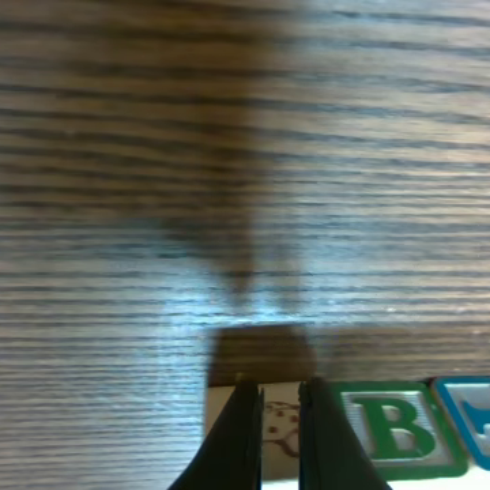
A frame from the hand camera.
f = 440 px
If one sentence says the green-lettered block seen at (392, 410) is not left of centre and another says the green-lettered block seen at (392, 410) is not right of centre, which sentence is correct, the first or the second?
The first
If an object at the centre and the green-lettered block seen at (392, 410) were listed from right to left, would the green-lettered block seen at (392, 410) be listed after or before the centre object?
Before
